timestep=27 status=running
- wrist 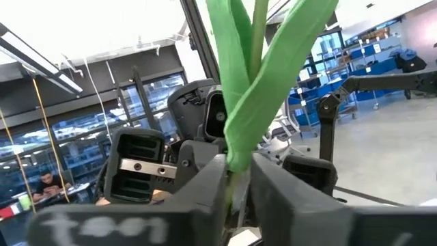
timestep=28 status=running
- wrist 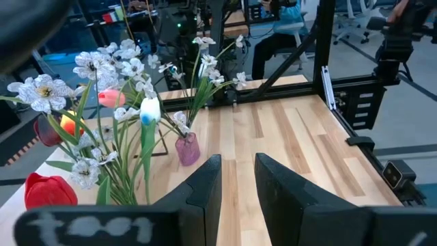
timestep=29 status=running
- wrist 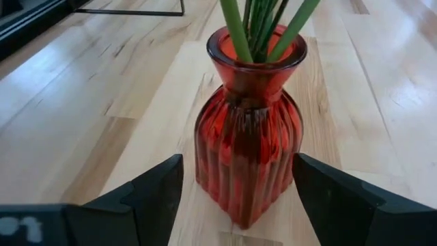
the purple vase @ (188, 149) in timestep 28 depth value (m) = 0.59
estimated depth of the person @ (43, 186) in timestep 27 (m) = 3.59
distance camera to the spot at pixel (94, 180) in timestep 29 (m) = 0.17
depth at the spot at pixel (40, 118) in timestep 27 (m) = 3.80
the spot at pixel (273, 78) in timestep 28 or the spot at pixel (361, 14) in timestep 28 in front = spot at pixel (273, 78) in timestep 28
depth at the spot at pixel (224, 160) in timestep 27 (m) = 0.10
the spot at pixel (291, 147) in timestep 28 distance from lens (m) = 0.61
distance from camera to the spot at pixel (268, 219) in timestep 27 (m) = 0.08
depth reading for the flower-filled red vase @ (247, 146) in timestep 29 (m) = 0.11
